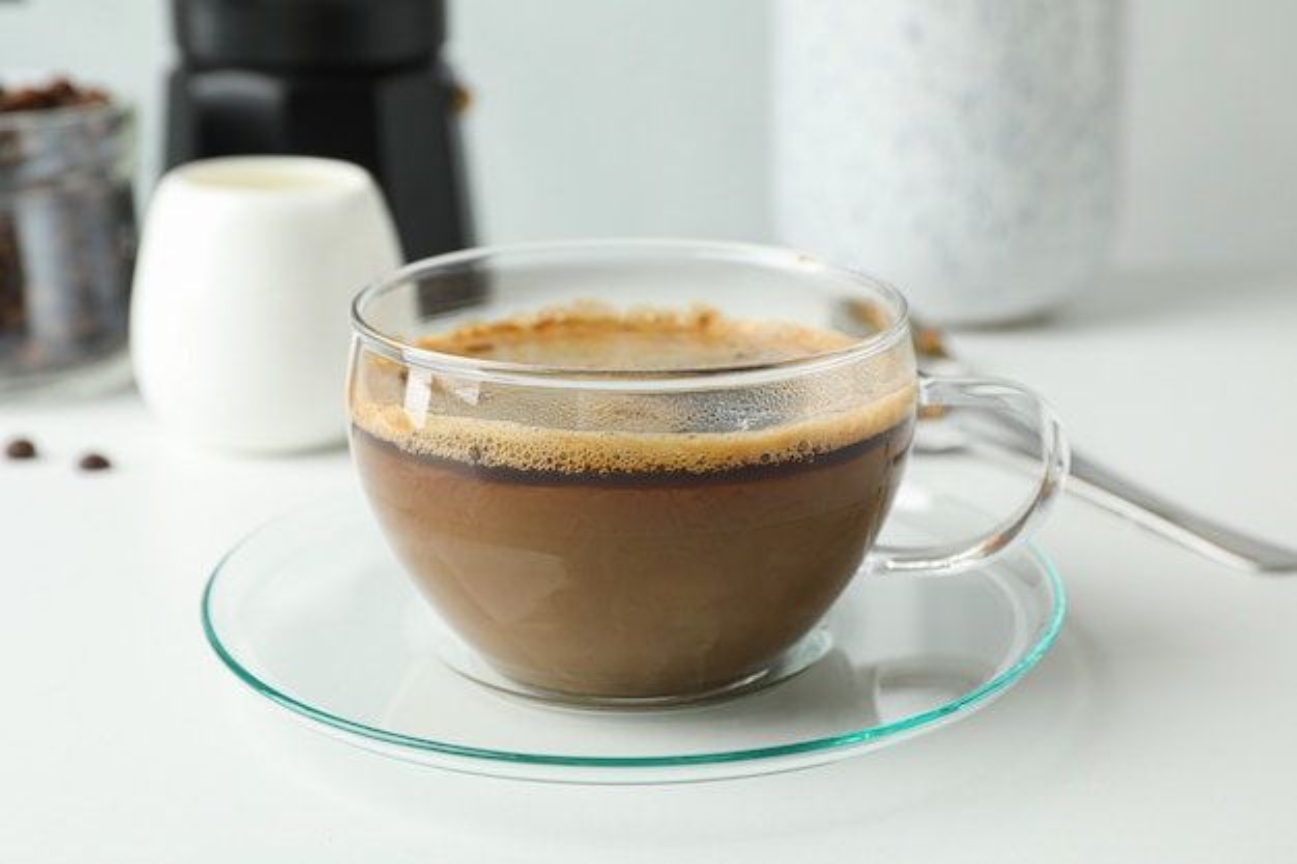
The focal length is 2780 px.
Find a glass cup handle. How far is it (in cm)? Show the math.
Position in the image: (1028, 512)
Edges: (937, 574), (1030, 392)
Span in the image = sqrt((1030 - 937)^2 + (574 - 392)^2) = 204 px
Actual span: about 3.6 cm
Distance from the camera = focal length * actual span / span in the image = 2780 * 3.6 / 204 = 49.1 cm
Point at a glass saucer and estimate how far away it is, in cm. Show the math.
Position in the image: (434, 715)
Edges: (210, 641), (1030, 666)
Span in the image = sqrt((1030 - 210)^2 + (666 - 641)^2) = 820 px
Actual span: about 14.1 cm
Distance from the camera = focal length * actual span / span in the image = 2780 * 14.1 / 820 = 47.8 cm
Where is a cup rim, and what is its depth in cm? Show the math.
Position in the image: (624, 376)
Edges: (351, 318), (906, 318)
Span in the image = 906 - 351 = 555 px
Actual span: about 9.2 cm
Distance from the camera = focal length * actual span / span in the image = 2780 * 9.2 / 555 = 46.1 cm
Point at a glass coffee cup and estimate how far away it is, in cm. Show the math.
Position in the image: (647, 458)
Edges: (355, 446), (1063, 471)
Span in the image = sqrt((1063 - 355)^2 + (471 - 446)^2) = 708 px
Actual span: about 11.8 cm
Distance from the camera = focal length * actual span / span in the image = 2780 * 11.8 / 708 = 46.3 cm
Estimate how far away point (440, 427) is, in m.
0.458
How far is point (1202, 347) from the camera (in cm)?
71.8
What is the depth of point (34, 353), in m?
0.669
